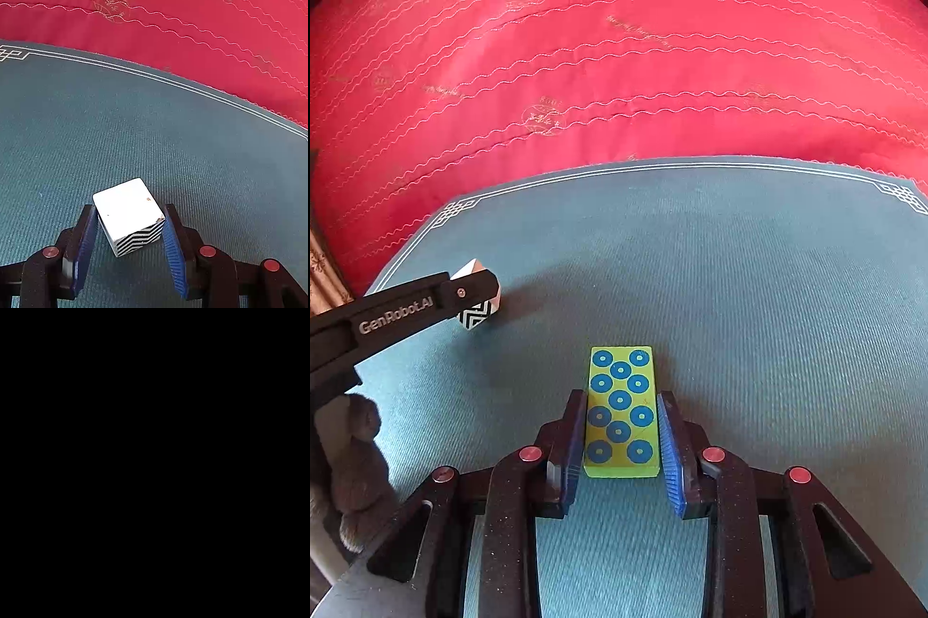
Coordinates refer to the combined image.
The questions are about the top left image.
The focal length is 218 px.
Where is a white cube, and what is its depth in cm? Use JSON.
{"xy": [130, 214], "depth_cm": 11.1}
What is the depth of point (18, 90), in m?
0.206
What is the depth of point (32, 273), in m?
0.062
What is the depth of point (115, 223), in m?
0.108
